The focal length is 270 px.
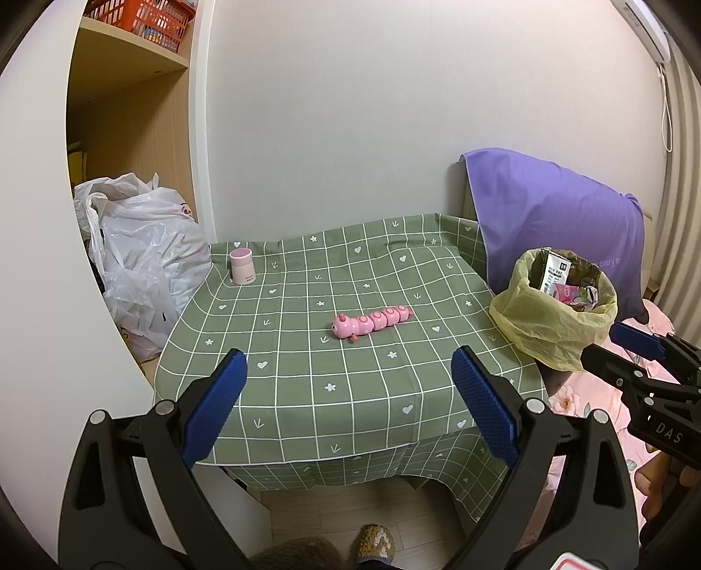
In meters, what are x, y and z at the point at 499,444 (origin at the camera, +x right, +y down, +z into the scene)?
(0.048, 0.051, 0.063)

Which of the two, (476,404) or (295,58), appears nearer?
(476,404)

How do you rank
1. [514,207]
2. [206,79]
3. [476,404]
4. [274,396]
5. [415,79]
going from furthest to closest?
[514,207], [415,79], [206,79], [274,396], [476,404]

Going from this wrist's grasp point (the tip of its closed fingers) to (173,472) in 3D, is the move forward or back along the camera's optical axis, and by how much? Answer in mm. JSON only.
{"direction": "back", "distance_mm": 88}

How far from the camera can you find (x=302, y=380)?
348 millimetres

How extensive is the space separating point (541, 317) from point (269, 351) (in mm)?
424

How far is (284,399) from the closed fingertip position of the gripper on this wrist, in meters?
0.236

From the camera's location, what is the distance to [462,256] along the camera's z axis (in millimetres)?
635

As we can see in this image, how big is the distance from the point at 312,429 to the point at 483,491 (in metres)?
0.427

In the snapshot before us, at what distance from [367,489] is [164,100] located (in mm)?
1331

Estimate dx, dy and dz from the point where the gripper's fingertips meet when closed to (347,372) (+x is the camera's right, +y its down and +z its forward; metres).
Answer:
(0.001, 0.094, 0.233)

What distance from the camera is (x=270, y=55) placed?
0.397m

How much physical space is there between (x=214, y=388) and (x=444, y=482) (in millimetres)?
679

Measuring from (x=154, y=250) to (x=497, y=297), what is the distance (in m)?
0.610

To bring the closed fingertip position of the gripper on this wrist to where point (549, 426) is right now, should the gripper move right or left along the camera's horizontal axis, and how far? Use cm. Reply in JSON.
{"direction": "right", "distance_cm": 5.9}

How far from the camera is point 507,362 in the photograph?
0.370 m

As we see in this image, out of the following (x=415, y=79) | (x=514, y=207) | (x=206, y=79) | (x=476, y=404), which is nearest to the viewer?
(x=476, y=404)

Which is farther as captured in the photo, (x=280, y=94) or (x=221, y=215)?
(x=221, y=215)

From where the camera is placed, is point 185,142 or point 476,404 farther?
point 185,142

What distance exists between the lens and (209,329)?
1.391ft

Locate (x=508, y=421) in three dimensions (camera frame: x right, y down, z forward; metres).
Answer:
(0.048, 0.042, 0.061)

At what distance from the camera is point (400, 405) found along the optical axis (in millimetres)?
328

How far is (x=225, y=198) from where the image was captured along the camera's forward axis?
0.549 m

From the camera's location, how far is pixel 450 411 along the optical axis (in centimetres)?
34.2

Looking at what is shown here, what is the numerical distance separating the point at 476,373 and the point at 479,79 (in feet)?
2.330

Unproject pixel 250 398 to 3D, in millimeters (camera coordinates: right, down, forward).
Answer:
(-125, 154, 313)

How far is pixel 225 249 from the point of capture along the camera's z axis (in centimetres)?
57.1
